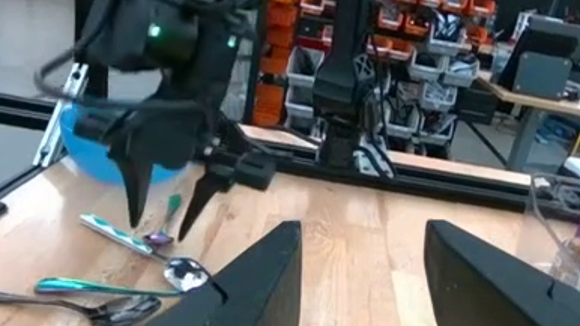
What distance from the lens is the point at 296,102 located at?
7.840 feet

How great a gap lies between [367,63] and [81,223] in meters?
0.40

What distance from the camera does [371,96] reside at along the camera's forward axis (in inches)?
26.24

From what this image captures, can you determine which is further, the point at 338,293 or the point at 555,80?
the point at 555,80

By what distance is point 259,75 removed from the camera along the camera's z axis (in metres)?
2.69

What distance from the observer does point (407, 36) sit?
85.57 inches

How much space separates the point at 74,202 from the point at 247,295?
0.52 metres

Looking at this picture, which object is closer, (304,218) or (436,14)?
(304,218)

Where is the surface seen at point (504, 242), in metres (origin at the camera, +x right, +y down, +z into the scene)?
(0.272, 0.101, 0.601)

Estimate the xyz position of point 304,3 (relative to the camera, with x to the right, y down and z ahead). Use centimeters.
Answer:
(7.2, -77.0, 233.2)

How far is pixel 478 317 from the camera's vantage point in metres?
0.08

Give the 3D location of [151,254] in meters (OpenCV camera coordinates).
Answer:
(-0.131, 0.086, 0.467)

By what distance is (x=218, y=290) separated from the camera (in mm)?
72

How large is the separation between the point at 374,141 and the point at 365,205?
0.11 meters

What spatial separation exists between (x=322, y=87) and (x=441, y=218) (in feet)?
0.78

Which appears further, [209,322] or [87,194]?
[87,194]

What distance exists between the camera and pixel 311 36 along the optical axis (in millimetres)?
2344

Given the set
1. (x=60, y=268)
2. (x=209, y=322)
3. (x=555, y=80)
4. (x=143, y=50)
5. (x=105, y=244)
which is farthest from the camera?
(x=555, y=80)

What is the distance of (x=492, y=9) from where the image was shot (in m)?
2.08

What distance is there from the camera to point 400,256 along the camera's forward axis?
53.6 cm

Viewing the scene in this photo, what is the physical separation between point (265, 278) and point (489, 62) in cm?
249.9

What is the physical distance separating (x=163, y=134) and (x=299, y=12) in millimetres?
2097

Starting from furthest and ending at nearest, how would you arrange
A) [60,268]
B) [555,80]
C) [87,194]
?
[555,80]
[87,194]
[60,268]
